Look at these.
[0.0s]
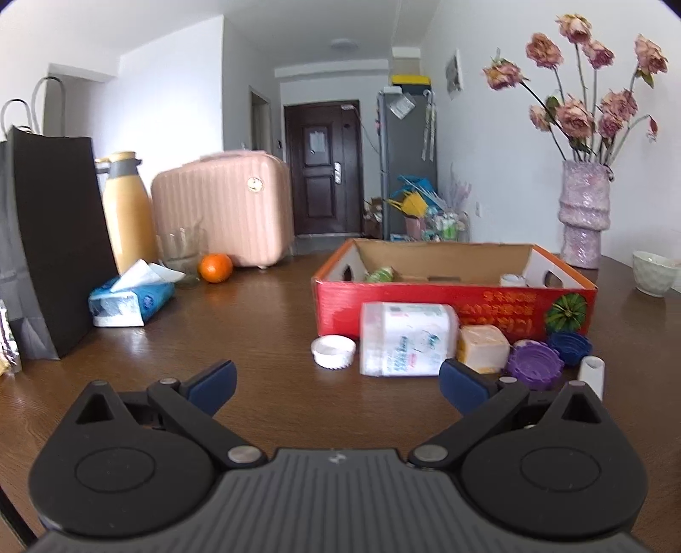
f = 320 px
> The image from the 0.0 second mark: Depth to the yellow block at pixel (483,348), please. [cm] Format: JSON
{"value_cm": 26.6}
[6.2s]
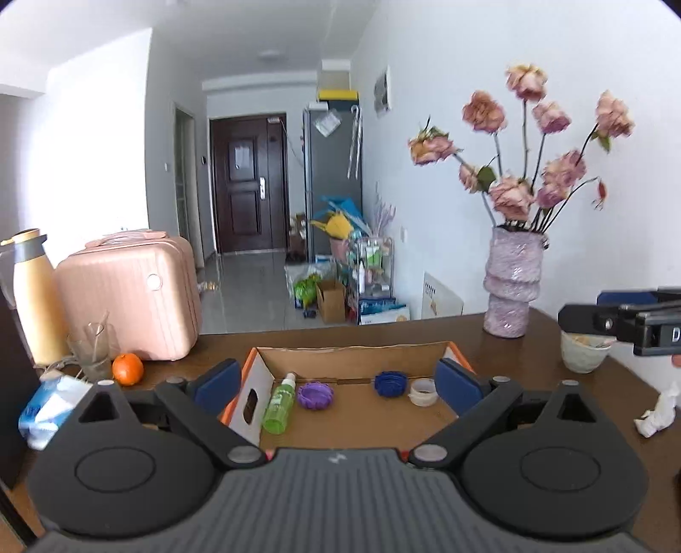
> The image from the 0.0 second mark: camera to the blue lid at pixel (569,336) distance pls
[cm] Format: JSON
{"value_cm": 27.6}
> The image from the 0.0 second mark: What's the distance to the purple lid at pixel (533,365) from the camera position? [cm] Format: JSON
{"value_cm": 24.3}
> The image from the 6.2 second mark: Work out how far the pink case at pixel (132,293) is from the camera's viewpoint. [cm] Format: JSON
{"value_cm": 49.6}
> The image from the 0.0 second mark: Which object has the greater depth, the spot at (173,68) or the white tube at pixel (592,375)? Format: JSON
{"value": "spot at (173,68)"}
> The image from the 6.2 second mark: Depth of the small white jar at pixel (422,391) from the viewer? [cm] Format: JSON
{"value_cm": 45.4}
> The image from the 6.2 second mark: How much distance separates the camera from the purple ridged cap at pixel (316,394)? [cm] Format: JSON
{"value_cm": 46.0}
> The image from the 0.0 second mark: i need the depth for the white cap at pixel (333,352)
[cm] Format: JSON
{"value_cm": 31.4}
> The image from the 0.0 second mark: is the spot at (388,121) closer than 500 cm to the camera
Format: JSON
{"value": true}
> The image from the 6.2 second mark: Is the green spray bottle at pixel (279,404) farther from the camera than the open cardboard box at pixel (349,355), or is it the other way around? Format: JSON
{"value": "open cardboard box"}
